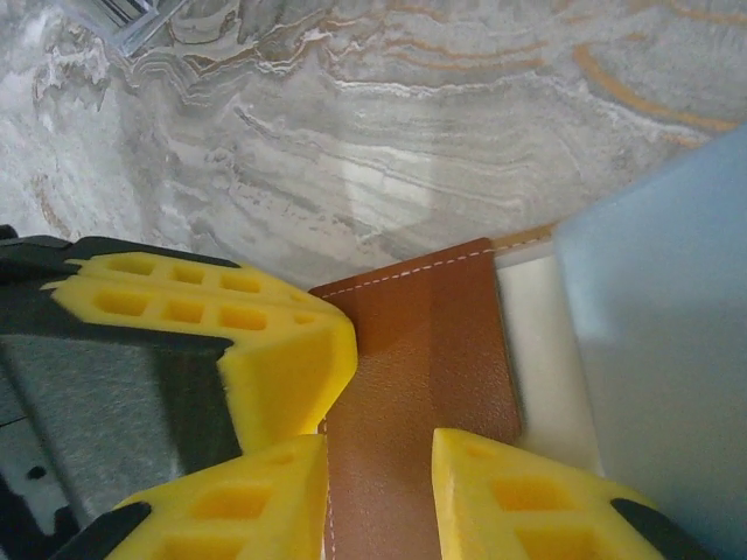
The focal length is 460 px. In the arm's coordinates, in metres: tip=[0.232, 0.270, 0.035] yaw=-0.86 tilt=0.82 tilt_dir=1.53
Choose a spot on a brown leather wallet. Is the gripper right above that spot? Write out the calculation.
Brown leather wallet: pixel (432, 372)
Spot straight below the gripper: (426, 434)
Offset right in the picture: about 0.002 m
Offset up in the picture: about 0.014 m
Picture right, in the arm's axes = (cos(yaw), sin(yaw)) = (cos(-0.86), sin(-0.86)) = (0.652, -0.758)
Picture up, in the arm's axes = (-sin(yaw), cos(yaw)) = (0.758, 0.652)
Move = offset right * picture right + offset up * picture up = 0.002 * (0.652, -0.758) + 0.014 * (0.758, 0.652) = (0.012, 0.008) m
Goal = tip + move = (0.232, 0.270) + (0.012, 0.008) = (0.244, 0.278) m
Distance to move = sqrt(0.012^2 + 0.008^2) = 0.014 m
Lined up (within 0.02 m)? 0.014 < 0.02, so yes
